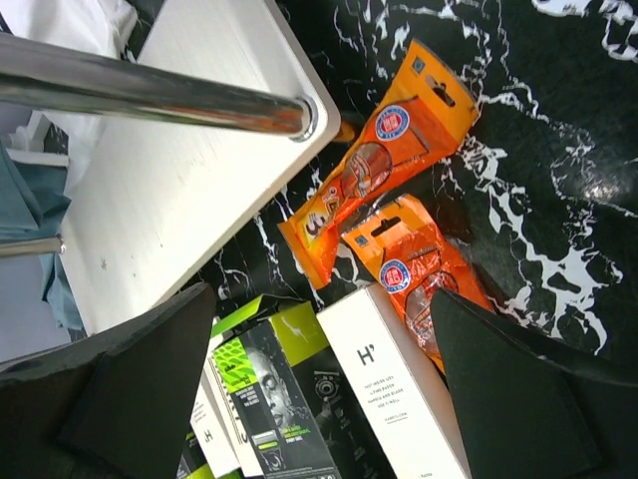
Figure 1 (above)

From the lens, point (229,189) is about 312 mm away.
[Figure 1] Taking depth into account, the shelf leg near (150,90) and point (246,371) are 257 mm apart.
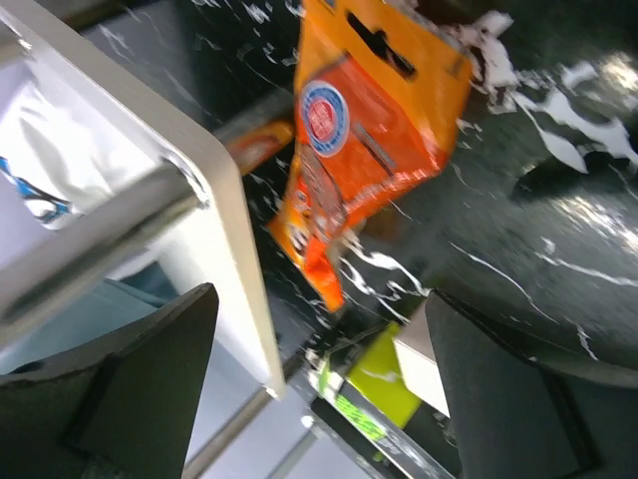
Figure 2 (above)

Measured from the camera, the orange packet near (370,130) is 128 mm away.
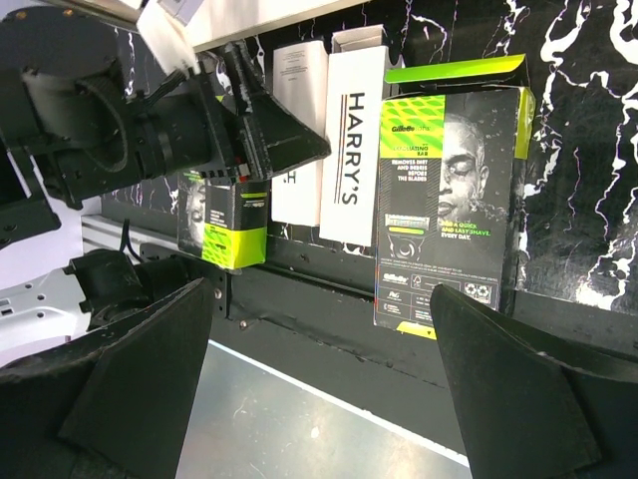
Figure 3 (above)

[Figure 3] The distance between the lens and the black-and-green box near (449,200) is 277 mm.
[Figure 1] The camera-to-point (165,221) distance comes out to 379 mm.
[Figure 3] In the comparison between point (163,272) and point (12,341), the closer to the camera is point (12,341).
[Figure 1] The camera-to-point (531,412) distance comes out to 76 mm.
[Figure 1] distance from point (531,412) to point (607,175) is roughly 194 mm
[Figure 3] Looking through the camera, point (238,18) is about 352 mm away.
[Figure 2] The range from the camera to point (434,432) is 237 mm.
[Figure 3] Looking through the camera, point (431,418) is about 364 mm away.
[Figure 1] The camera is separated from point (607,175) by 214 mm.
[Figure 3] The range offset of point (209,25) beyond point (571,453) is 308 mm.
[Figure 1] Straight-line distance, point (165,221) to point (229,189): 105 mm.
